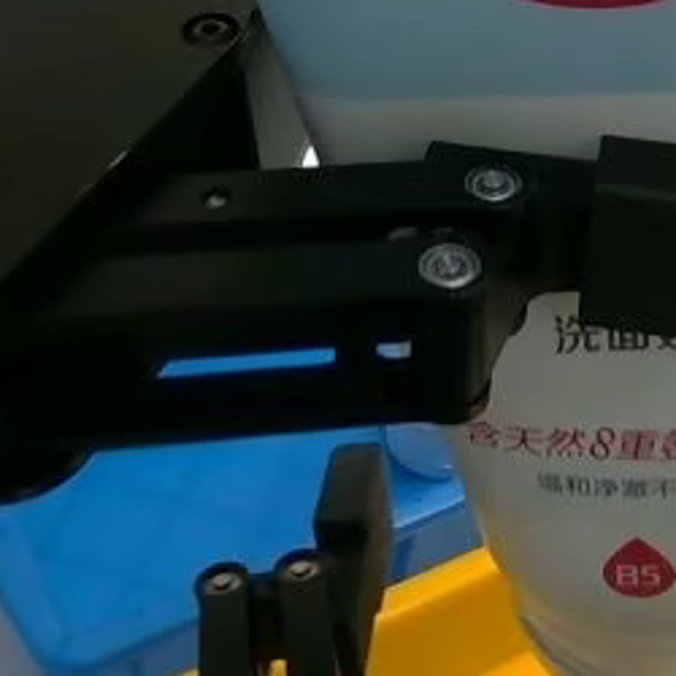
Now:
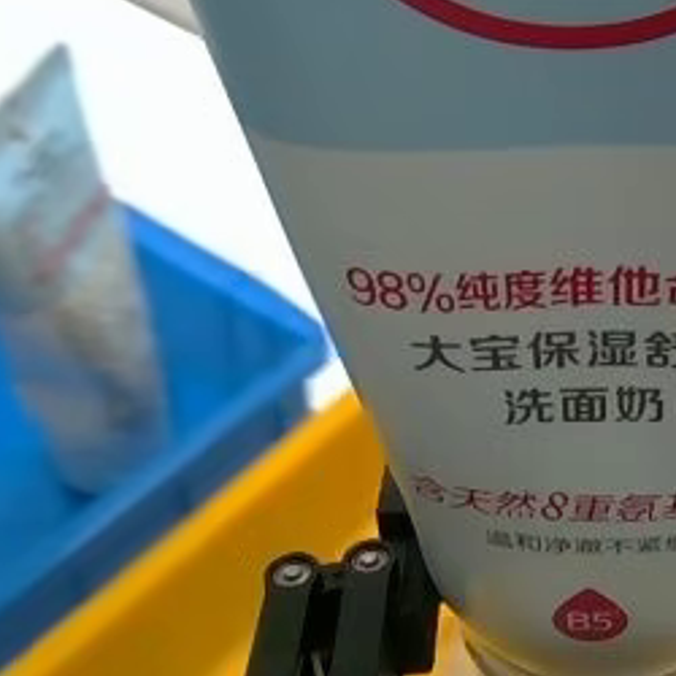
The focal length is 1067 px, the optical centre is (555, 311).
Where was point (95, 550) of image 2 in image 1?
[437, 526]
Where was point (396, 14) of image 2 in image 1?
moved
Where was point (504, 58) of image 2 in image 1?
moved
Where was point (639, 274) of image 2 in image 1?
moved
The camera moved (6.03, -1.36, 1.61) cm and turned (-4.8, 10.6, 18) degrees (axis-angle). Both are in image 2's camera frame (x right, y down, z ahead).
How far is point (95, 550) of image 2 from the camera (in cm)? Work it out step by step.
Match in image 1: (437, 526)
Lens distortion: small
With the camera's turn undone = (437, 526) rotated by (4.8, -10.6, -18) degrees = (298, 498)
Shift in x = 298 - 95 = 203 px
Pixels from centre = 298 - 555 = -257 px
Depth = (focal length * move right - pixels from centre * move ahead) / shift = (1067 * 6.03 - (-257) * 1.61) / 203 = (6434.01 - (-413.77)) / 203 = 6847.78 / 203 = 33.7 cm
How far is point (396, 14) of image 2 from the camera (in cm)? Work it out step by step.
Match in image 1: it moved, so can't triangulate
Estimated depth: about 7.5 cm
